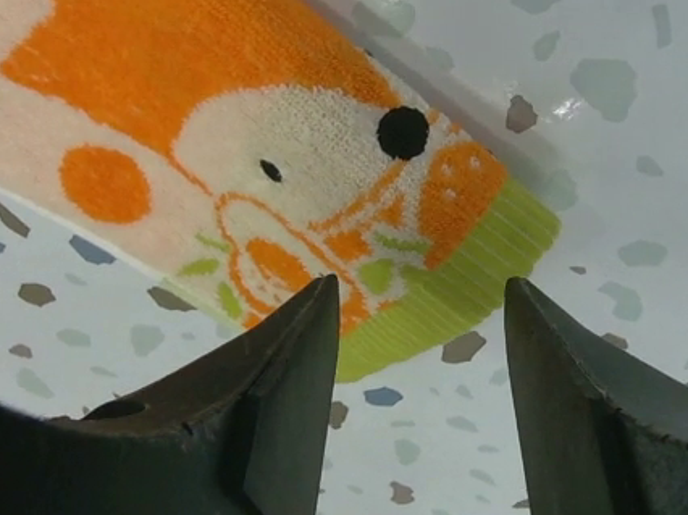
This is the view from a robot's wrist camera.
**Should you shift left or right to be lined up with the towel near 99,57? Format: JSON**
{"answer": "left"}

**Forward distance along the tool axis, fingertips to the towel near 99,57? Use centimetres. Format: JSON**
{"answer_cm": 6.4}

